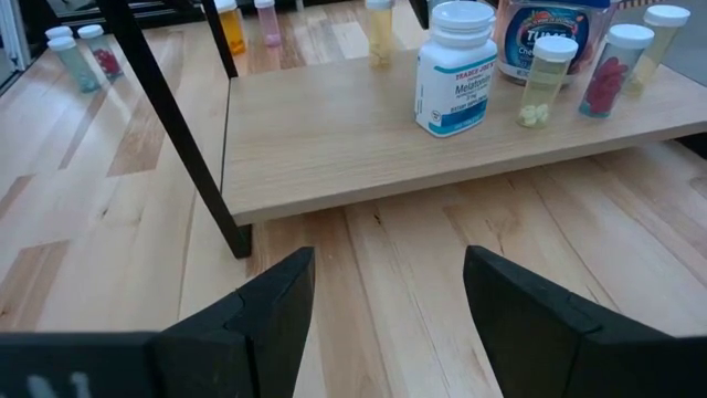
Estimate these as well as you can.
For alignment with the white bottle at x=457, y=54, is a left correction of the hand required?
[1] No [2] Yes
[1] No
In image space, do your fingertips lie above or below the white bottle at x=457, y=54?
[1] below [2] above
[1] below
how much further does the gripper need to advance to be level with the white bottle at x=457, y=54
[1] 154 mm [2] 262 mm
[1] 154 mm
